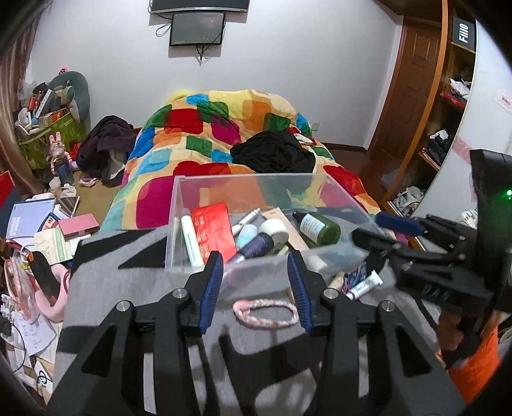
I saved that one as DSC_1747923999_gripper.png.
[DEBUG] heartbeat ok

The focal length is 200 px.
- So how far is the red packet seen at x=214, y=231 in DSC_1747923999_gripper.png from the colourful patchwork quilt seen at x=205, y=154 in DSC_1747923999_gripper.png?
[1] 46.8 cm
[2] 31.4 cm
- 1
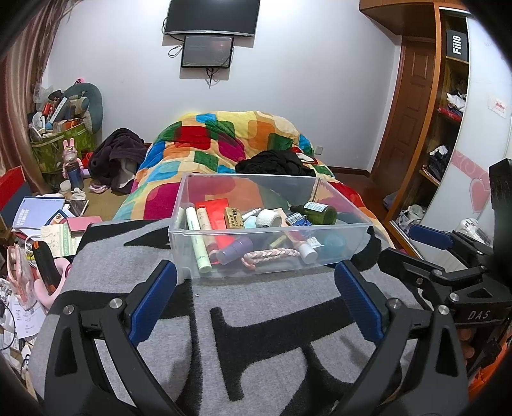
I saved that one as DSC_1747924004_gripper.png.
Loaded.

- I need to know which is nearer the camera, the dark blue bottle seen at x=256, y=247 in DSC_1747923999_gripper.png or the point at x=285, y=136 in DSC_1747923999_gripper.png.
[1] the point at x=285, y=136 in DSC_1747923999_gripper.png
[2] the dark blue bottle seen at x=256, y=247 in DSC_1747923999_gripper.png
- 2
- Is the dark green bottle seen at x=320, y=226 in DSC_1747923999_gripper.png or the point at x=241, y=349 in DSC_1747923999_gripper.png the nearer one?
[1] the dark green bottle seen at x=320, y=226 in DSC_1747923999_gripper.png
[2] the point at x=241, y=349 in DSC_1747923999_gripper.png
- 2
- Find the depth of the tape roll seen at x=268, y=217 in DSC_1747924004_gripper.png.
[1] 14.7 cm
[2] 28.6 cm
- 2
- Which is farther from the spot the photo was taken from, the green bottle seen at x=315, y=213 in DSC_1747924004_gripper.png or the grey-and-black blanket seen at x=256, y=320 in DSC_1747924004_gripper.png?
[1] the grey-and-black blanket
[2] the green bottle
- 2
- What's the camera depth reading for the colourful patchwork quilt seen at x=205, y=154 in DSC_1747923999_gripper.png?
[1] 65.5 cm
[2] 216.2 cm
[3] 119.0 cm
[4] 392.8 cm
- 1
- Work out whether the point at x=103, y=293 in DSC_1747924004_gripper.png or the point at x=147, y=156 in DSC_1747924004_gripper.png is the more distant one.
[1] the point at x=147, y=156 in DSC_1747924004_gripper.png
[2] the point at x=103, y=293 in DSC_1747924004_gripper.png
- 1
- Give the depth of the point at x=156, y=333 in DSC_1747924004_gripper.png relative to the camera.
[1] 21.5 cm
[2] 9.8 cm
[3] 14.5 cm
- 3
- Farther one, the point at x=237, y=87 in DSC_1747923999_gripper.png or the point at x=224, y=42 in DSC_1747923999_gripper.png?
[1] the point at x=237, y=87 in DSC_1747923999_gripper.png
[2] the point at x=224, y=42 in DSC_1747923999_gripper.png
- 1
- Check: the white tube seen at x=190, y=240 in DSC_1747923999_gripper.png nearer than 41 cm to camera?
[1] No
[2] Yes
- 2
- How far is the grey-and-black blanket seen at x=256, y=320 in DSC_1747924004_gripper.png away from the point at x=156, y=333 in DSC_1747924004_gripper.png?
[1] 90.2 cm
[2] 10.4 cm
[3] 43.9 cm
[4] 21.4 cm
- 2
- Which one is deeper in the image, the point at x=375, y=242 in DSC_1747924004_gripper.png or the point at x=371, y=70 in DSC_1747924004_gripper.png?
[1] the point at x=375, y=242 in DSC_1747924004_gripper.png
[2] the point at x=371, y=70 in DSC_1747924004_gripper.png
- 2
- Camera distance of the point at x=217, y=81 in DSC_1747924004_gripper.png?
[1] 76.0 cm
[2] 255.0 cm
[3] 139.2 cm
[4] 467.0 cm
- 3
